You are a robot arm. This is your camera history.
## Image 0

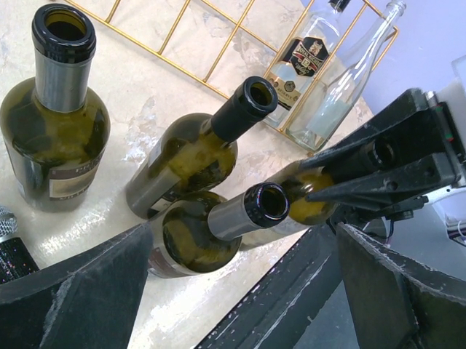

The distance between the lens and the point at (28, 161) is 25 centimeters.
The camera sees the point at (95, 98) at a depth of 26 centimeters.
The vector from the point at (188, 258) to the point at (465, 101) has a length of 24 centimeters.
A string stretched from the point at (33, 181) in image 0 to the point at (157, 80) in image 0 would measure 29 centimeters.
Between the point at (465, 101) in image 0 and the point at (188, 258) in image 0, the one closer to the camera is the point at (465, 101) in image 0.
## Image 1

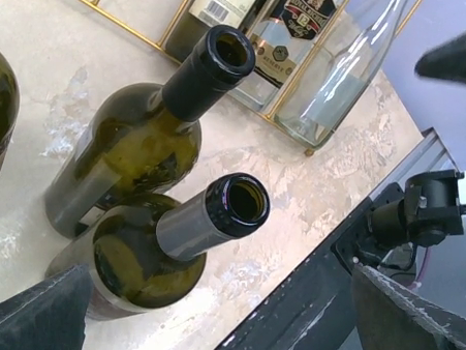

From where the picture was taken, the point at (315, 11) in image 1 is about 53 centimeters away.
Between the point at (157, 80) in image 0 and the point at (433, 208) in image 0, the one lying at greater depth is the point at (433, 208) in image 0.
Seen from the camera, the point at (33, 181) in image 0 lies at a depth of 29 centimeters.
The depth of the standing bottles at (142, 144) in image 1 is 28 centimeters.
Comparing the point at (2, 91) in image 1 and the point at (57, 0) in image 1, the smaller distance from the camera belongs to the point at (2, 91) in image 1.
